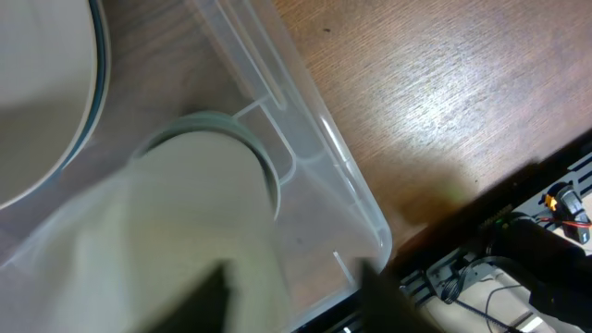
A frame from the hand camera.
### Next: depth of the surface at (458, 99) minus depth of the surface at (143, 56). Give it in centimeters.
7.5 cm.

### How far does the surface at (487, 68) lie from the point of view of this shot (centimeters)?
29.0 cm.

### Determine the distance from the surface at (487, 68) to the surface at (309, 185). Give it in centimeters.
20.8 cm.

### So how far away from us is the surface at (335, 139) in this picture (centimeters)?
27.9 cm.

